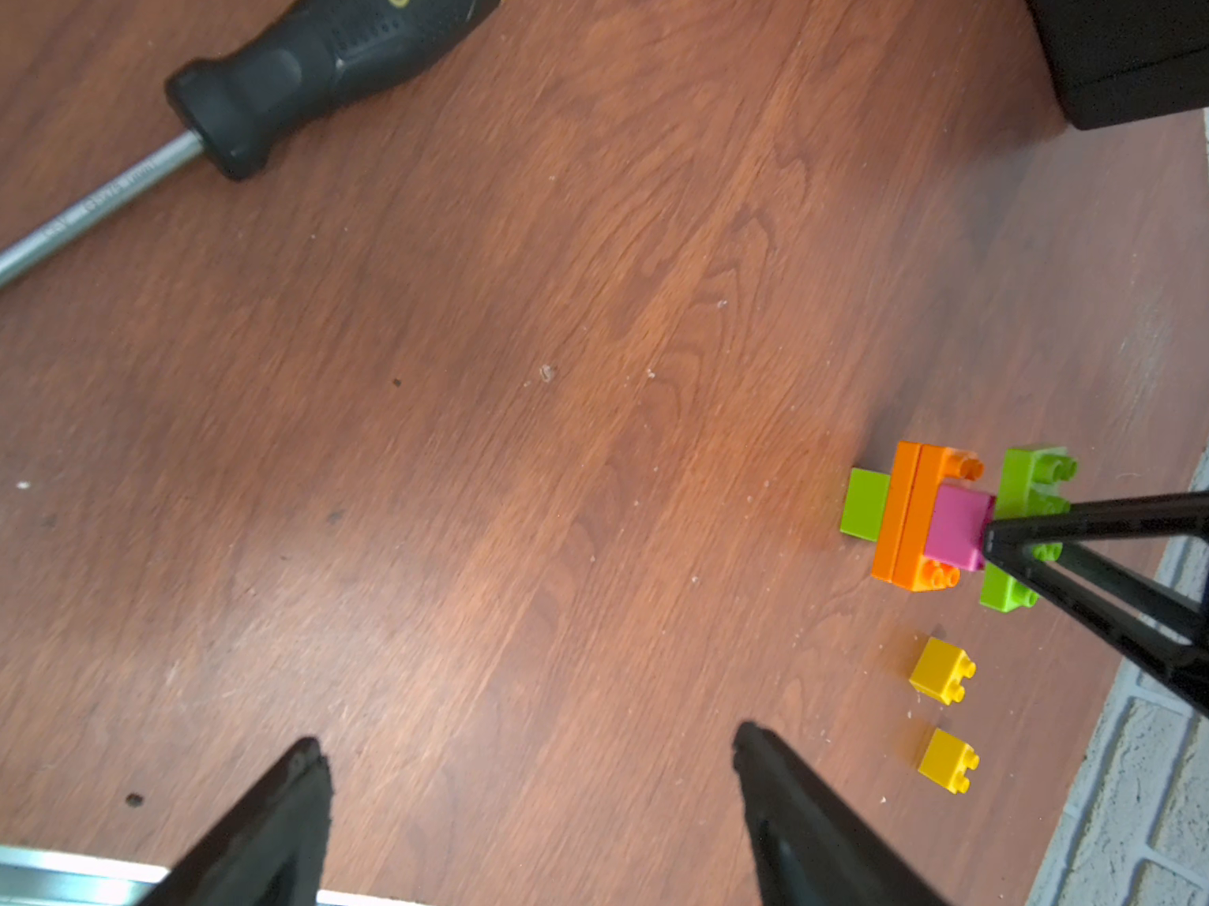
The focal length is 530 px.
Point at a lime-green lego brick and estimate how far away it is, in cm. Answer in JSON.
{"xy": [869, 485], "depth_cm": 26.8}
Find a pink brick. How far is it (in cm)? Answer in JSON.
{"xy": [964, 508], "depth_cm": 24.2}
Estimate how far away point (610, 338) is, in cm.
19.1
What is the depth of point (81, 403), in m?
0.123
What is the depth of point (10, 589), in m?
0.123
